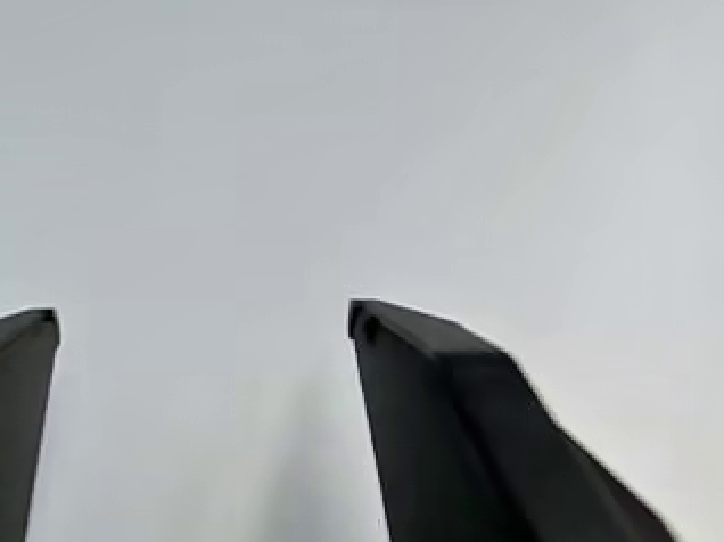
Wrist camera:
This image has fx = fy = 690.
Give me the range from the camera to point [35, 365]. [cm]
8.8
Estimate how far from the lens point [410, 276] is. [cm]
16.0
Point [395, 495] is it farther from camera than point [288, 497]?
no
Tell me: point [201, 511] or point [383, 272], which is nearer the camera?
point [201, 511]
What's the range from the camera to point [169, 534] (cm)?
11.5
